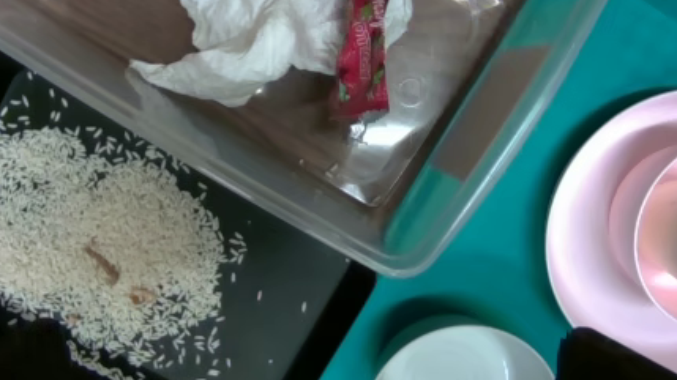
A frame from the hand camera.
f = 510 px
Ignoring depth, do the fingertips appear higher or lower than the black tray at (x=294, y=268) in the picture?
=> In the picture, the fingertips appear lower than the black tray at (x=294, y=268).
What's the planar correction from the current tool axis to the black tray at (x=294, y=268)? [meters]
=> You'd move 0.015m left and 0.139m down.
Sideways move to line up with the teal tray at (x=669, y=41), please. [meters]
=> Close to 0.228m right.
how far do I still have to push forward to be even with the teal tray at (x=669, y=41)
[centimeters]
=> Around 26.0cm forward.
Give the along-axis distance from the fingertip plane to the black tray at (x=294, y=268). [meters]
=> Around 0.207m forward.
